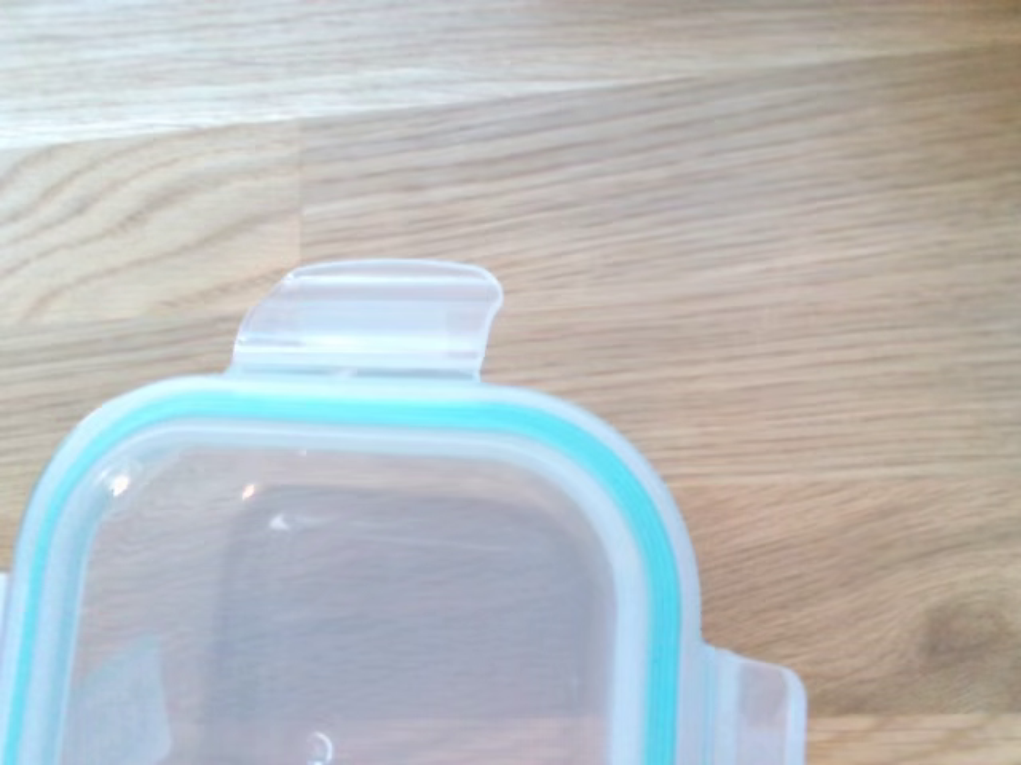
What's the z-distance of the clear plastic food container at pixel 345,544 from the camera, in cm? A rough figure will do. 23 cm
